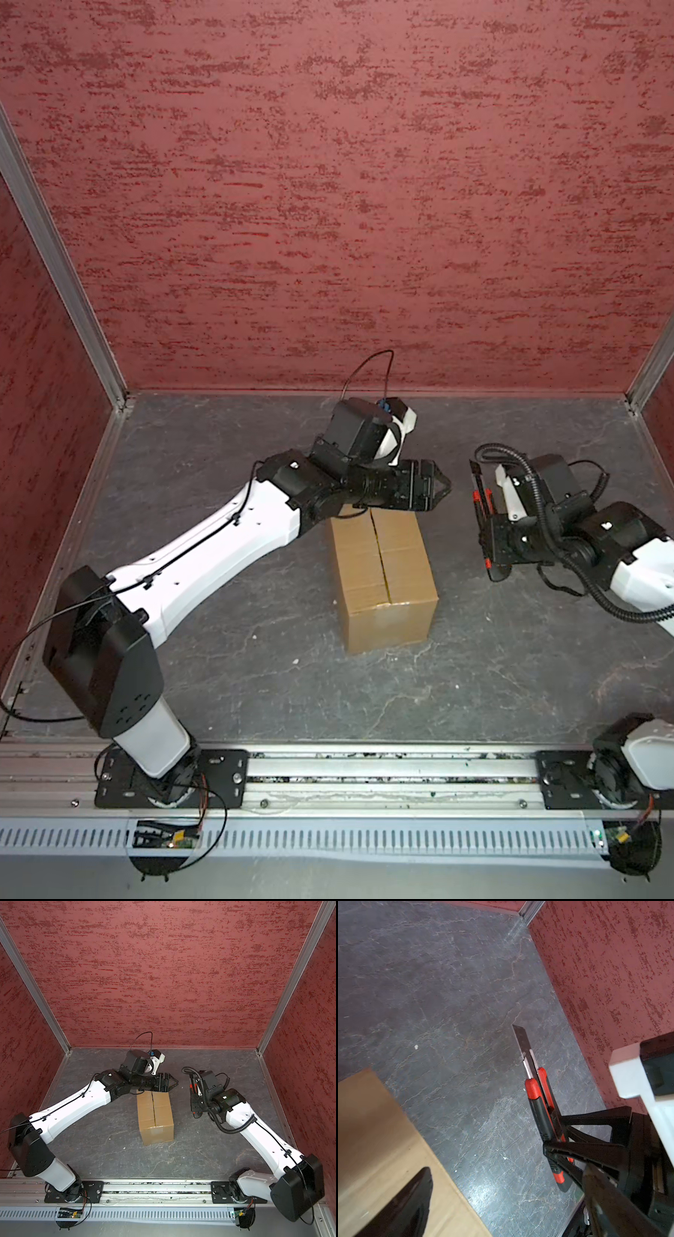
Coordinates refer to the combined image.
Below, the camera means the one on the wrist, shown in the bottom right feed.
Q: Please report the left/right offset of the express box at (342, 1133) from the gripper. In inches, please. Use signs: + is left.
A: +4.1
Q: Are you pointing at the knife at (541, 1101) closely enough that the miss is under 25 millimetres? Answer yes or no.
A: no
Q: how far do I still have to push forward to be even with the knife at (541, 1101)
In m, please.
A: 0.087
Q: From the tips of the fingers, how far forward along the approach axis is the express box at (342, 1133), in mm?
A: 29
